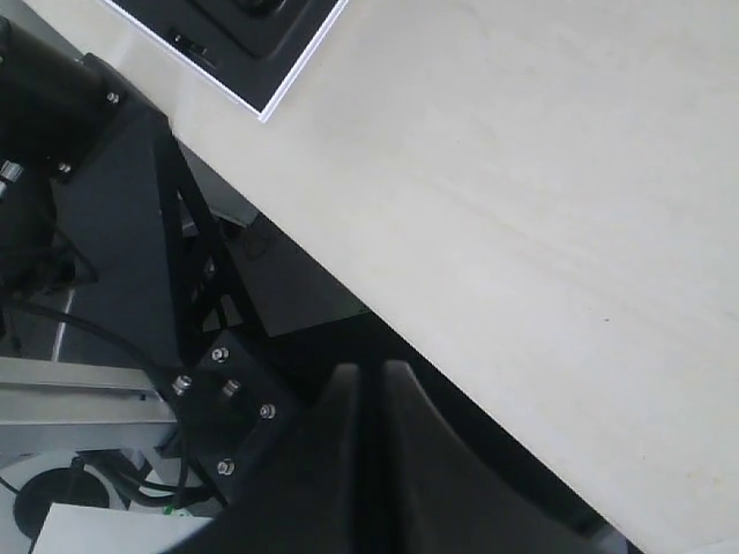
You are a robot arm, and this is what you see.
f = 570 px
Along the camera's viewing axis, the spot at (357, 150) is 394 mm out.
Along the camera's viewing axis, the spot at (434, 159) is 365 mm out.
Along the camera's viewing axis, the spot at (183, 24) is 343 mm out.
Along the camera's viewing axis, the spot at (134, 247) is 483 mm out.
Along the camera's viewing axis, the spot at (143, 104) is 484 mm out.
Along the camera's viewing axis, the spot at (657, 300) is 286 mm out.
